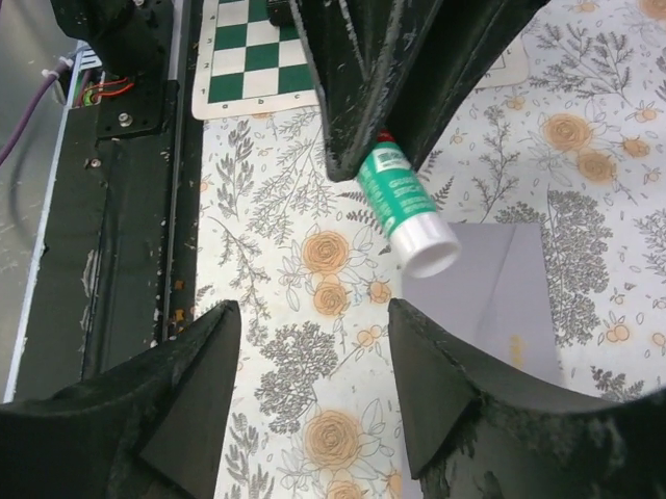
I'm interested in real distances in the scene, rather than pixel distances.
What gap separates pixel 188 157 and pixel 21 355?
0.753 feet

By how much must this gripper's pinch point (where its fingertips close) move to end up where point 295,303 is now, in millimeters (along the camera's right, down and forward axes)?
(-25, 24, 216)

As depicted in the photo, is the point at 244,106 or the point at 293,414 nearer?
the point at 293,414

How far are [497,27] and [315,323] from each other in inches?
9.98

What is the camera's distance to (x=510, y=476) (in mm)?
59

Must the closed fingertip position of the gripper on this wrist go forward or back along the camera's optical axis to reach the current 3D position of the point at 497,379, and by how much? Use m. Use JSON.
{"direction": "back", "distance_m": 0.067}

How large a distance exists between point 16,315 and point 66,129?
0.668ft

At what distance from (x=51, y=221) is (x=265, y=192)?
0.692 feet

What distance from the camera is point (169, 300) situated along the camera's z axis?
381 millimetres

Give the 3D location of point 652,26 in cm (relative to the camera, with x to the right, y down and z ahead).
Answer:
(30.4, -21.2, 43.9)

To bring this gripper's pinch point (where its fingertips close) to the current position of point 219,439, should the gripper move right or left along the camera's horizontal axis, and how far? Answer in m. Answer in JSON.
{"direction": "left", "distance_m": 0.023}

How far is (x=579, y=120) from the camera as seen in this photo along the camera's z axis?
0.406 metres

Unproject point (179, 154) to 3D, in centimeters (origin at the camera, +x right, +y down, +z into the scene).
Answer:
(-15.3, -9.4, 44.1)

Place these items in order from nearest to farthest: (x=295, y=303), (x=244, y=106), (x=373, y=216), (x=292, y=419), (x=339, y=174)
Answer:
(x=339, y=174) → (x=292, y=419) → (x=295, y=303) → (x=373, y=216) → (x=244, y=106)

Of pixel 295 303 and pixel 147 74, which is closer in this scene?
pixel 295 303

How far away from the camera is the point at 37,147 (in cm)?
46.3

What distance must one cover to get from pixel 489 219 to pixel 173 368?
0.335 metres

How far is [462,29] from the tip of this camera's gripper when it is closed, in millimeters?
109

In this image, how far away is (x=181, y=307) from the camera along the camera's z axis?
37.7 cm

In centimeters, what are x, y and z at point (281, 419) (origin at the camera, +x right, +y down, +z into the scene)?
(-3.9, 12.6, 33.0)

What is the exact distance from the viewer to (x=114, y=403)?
0.214ft

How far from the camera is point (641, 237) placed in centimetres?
35.7

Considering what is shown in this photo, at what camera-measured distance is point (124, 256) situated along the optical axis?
0.400m

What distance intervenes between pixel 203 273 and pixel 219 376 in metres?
0.280

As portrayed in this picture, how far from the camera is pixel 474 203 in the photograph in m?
0.385

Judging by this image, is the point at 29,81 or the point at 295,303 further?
the point at 29,81

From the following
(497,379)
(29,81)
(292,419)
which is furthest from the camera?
(29,81)
